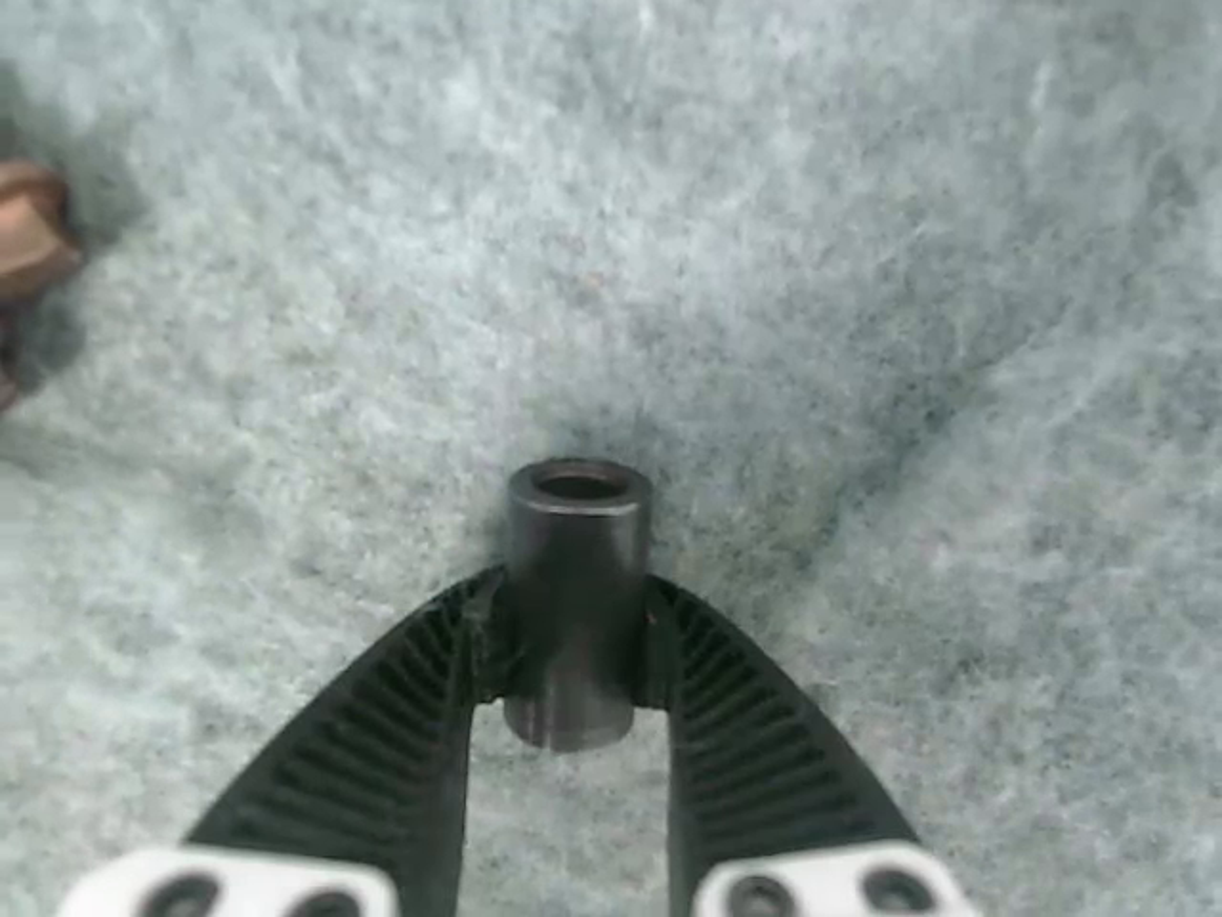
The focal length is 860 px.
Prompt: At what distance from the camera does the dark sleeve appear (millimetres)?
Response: 103 mm.

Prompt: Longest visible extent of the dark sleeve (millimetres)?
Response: 37 mm.

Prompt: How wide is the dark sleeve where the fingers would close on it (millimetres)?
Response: 16 mm.

